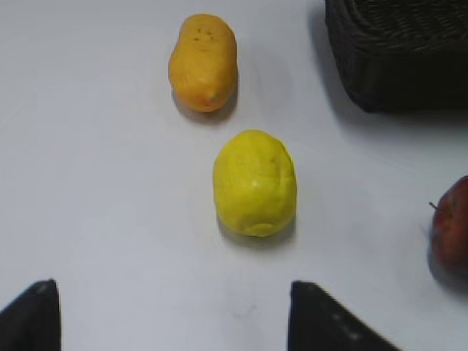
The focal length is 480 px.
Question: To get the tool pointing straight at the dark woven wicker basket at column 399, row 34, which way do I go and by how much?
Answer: Right: 16.6 cm, up: 5.3 cm

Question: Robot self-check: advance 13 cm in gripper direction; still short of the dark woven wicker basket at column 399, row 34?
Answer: Yes

